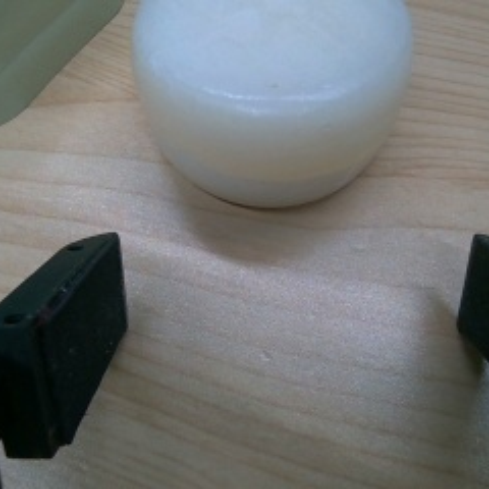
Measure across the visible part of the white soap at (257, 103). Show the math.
Actual size ~ 5.6 cm
Edge pixels: (141, 103), (398, 103)
Size in pixels = 398 - 141 = 257 px
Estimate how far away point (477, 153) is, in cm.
12.6
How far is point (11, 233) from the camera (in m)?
0.113
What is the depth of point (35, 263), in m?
0.109
